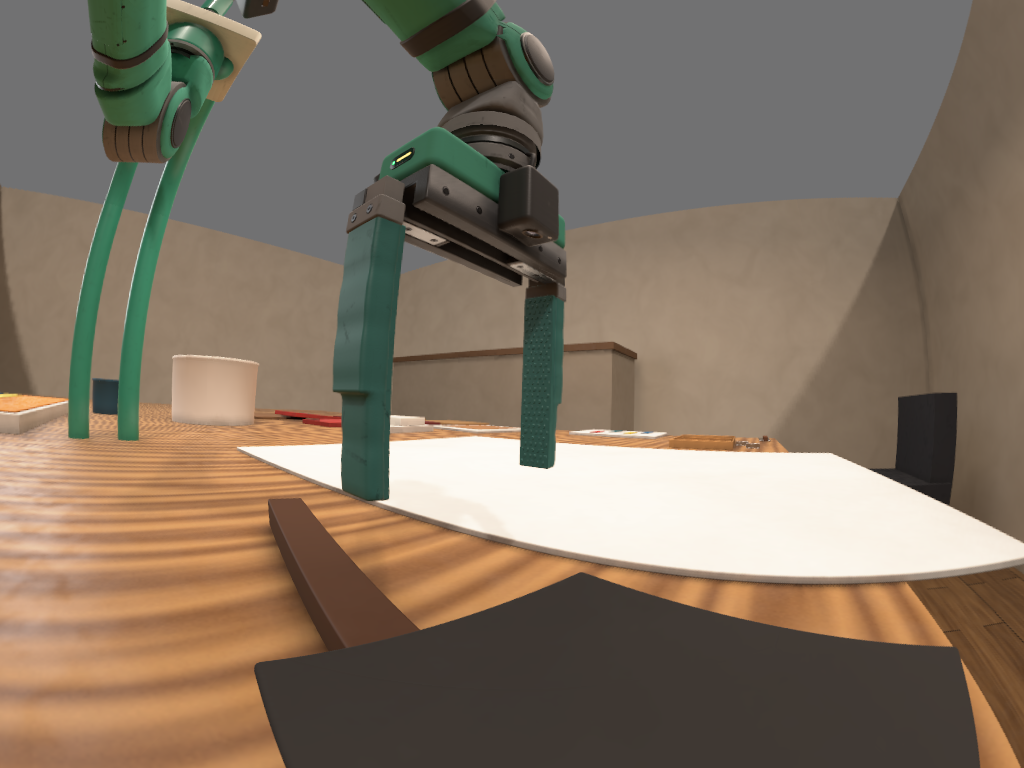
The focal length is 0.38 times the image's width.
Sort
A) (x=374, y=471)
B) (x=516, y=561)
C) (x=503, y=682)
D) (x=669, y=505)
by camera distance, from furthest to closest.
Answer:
1. (x=669, y=505)
2. (x=516, y=561)
3. (x=374, y=471)
4. (x=503, y=682)

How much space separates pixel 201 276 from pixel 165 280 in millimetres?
493

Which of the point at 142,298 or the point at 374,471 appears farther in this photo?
the point at 142,298

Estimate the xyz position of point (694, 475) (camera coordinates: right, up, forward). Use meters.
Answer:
(0.330, -0.166, 0.638)

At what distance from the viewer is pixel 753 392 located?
3.023m

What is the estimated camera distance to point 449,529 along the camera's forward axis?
0.365 meters

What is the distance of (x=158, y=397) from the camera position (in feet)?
10.389

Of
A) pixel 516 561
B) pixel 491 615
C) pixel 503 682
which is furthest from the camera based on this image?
pixel 516 561

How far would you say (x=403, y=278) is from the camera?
19.098ft

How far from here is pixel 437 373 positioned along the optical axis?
13.438 feet

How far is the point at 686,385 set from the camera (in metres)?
3.392

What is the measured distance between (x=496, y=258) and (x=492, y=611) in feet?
0.635

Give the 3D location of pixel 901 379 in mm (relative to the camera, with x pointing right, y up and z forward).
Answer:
(3407, 39, 2179)

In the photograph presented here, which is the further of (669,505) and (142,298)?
(142,298)

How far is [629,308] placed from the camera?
376.0cm

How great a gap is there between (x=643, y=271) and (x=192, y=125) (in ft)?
12.497

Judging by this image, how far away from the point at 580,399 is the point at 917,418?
2.480m

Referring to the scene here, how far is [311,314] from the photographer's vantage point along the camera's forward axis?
4.962 m

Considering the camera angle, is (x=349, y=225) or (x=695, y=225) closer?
(x=349, y=225)

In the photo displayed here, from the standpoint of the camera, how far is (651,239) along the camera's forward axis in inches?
143.52

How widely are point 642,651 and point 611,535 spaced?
0.909 ft

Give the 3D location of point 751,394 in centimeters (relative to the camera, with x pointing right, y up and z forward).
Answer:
(214.8, -9.4, 303.3)

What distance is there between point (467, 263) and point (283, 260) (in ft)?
18.220
